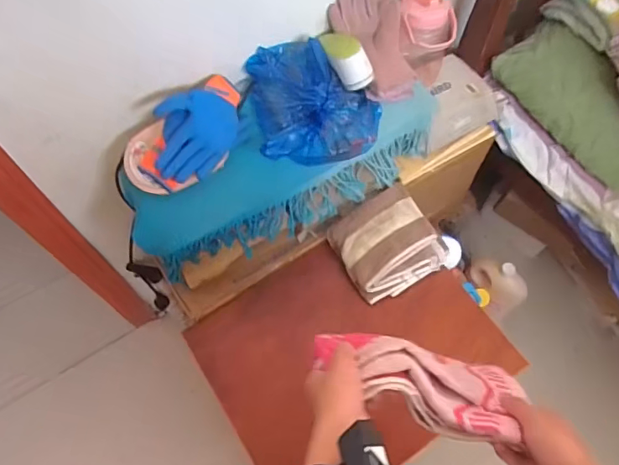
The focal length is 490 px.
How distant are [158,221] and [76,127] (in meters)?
0.21

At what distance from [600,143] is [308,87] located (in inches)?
25.29

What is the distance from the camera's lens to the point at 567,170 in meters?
1.01

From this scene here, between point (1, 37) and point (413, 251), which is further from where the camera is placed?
point (413, 251)

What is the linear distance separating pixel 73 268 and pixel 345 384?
2.520 feet

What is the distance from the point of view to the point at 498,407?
529 mm

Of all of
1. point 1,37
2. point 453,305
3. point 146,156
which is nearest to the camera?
point 1,37

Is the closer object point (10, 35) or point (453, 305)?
point (10, 35)

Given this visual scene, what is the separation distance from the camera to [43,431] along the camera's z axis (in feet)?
4.29

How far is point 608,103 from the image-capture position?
0.98 metres

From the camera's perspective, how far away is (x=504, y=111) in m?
1.06

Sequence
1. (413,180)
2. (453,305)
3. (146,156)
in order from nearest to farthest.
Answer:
(146,156), (453,305), (413,180)

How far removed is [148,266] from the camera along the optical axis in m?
1.07

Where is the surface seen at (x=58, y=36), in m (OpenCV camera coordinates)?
(-0.353, -0.276, 0.688)

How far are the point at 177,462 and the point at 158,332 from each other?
1.246ft

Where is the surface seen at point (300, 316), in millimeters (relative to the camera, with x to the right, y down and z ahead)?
(-16, 156, 904)

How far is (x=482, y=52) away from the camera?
1.03m

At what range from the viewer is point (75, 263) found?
39.81 inches

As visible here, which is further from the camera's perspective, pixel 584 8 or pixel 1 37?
pixel 584 8

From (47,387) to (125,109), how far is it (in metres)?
0.90

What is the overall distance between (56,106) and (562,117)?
92.6 centimetres

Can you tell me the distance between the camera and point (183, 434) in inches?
57.26

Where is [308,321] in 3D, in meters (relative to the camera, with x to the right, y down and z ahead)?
(-0.002, 0.163, 0.902)
